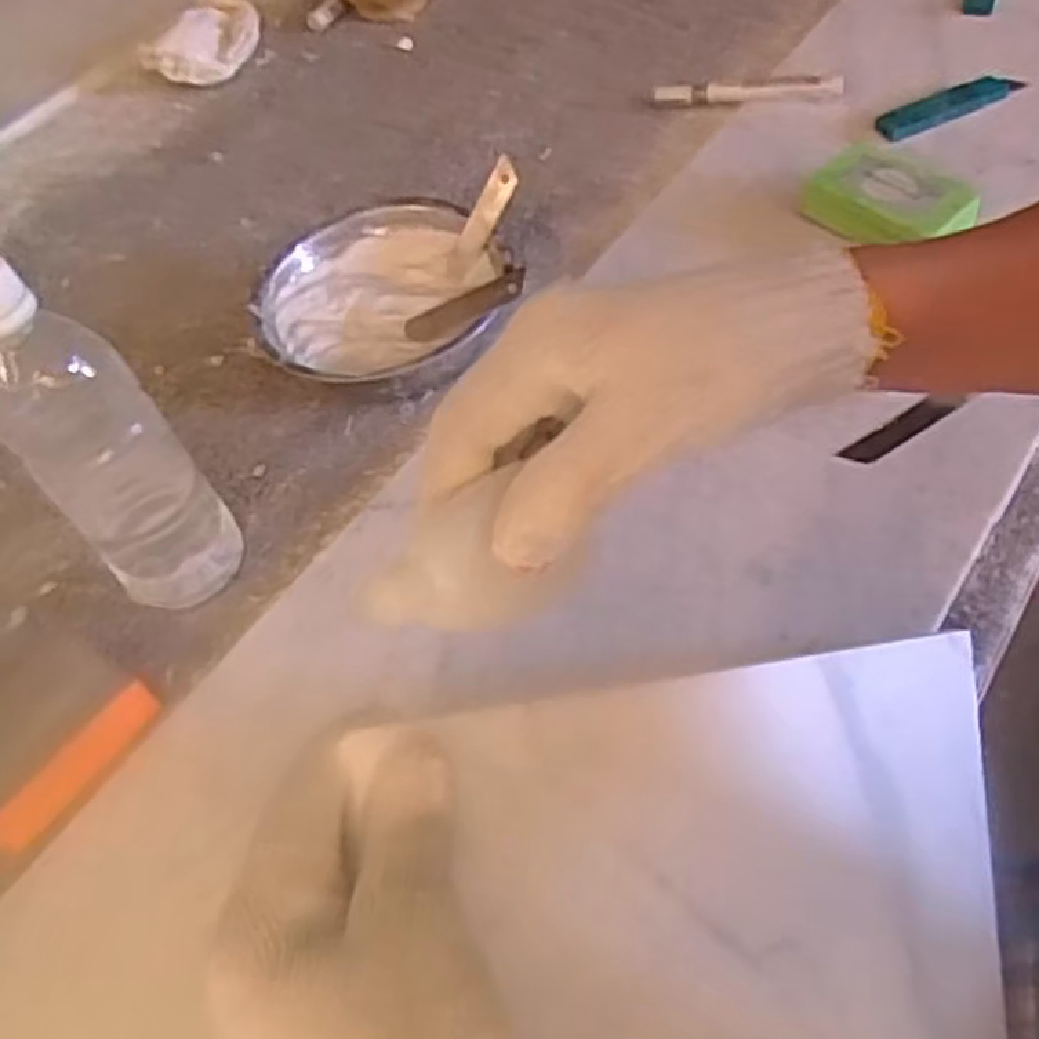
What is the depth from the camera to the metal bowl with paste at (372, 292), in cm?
65.2
